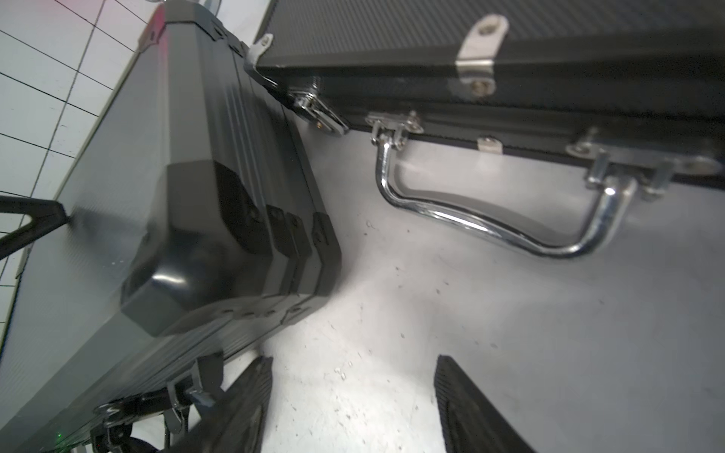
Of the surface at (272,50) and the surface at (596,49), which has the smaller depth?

surface at (596,49)

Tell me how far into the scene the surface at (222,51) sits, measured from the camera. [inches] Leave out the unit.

6.5

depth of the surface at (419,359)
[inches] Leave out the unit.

5.1

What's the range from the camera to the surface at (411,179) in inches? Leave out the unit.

6.1

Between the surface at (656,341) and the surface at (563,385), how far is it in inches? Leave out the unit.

1.3

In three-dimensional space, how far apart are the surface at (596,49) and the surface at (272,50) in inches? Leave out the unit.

6.2

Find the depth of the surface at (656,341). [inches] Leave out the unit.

3.5

